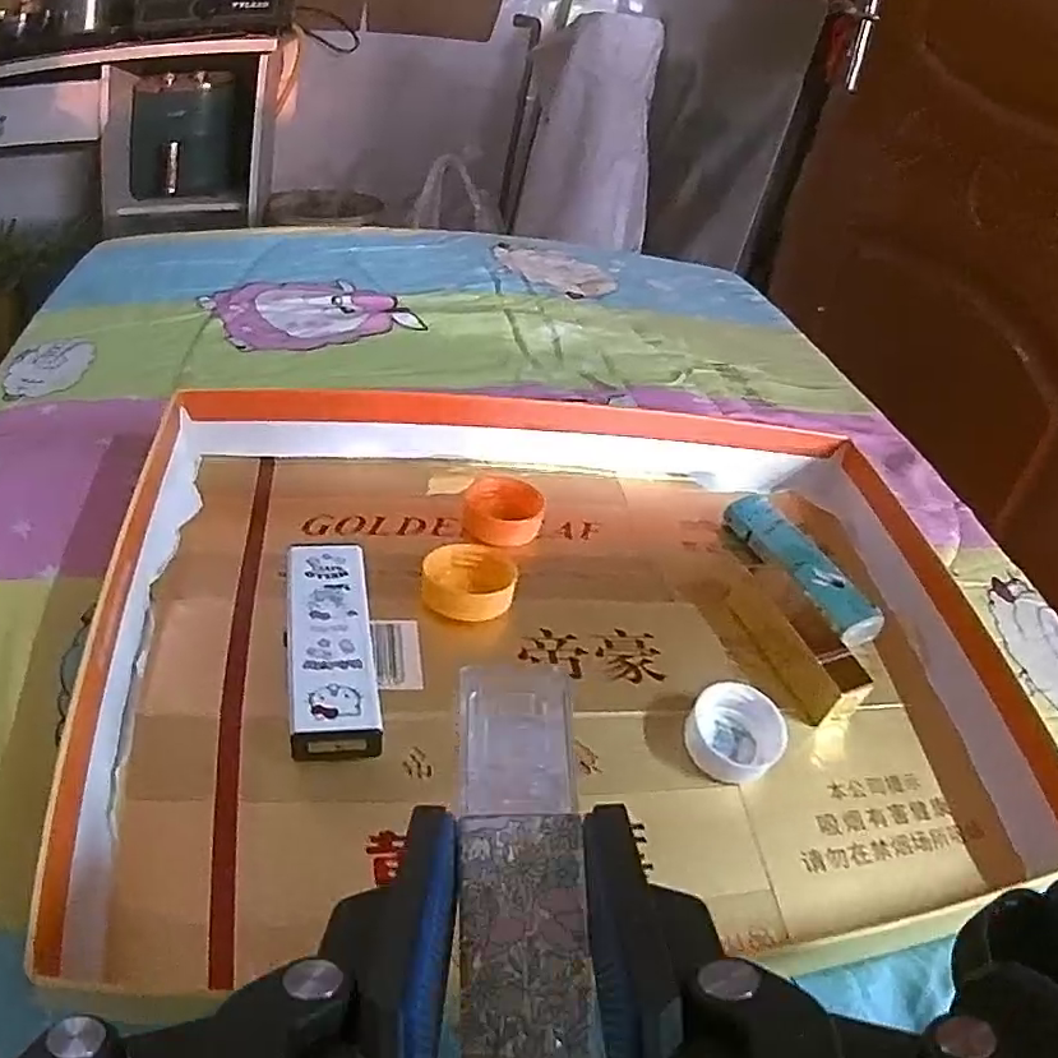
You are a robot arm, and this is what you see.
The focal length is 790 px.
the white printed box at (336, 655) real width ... 2.5 centimeters
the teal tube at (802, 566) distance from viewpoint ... 29.2 centimeters
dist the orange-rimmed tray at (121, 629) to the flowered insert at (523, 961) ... 16.3 centimeters
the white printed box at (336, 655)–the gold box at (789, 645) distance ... 14.8 centimeters
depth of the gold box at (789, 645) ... 25.6 centimeters
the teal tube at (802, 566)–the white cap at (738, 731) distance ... 9.2 centimeters
